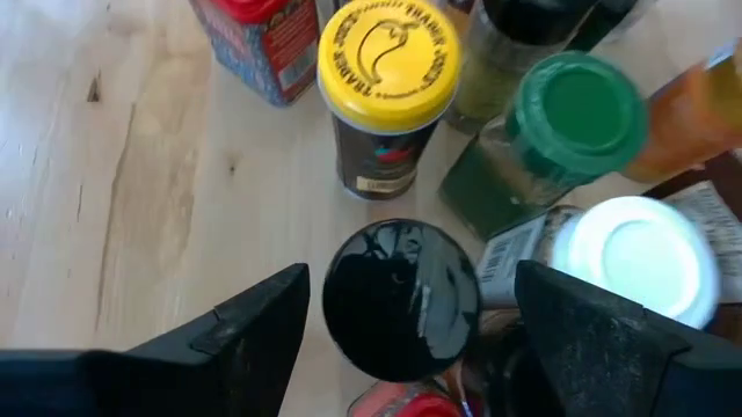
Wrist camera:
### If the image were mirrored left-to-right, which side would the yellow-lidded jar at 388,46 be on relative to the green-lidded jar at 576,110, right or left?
Right.

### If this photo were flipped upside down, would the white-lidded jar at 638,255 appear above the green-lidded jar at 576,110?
Yes.

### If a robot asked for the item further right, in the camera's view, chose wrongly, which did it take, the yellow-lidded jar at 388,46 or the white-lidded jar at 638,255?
The yellow-lidded jar.

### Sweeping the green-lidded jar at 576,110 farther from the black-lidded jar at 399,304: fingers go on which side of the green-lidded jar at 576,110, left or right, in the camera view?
Left.

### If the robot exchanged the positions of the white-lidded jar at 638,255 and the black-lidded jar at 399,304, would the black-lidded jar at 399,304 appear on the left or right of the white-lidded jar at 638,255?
Right.

